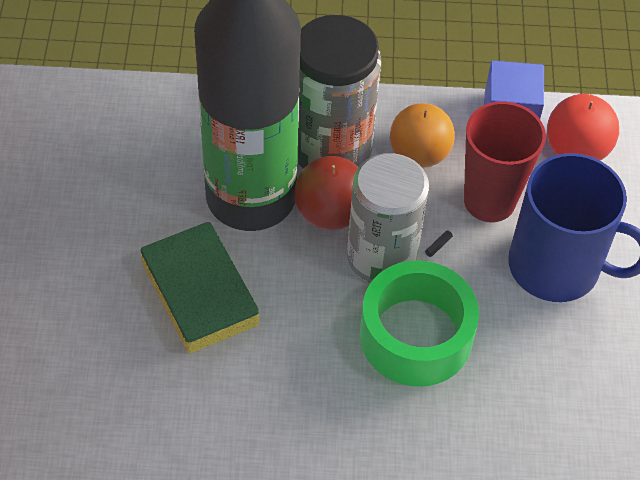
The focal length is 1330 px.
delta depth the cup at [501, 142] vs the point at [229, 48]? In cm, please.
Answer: The cup at [501, 142] is 20 centimeters farther back.
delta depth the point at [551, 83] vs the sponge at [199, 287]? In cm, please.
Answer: The point at [551, 83] is 139 centimeters farther back.
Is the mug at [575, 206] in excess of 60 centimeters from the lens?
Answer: yes
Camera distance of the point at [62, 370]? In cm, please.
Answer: Looks like 118 centimeters.
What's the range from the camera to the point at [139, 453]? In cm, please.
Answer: Close to 114 centimeters.
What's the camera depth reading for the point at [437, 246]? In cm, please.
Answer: 126 centimeters, roughly.
